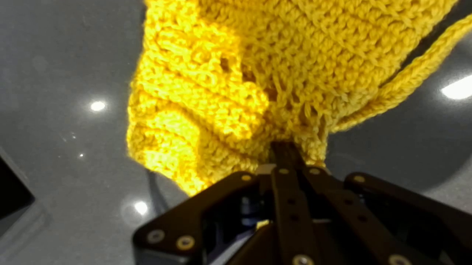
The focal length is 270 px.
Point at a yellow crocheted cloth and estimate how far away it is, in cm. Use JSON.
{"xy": [263, 71], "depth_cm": 15.6}
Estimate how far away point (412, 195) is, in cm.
10.9
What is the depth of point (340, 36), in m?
0.148
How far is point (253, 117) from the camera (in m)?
0.159
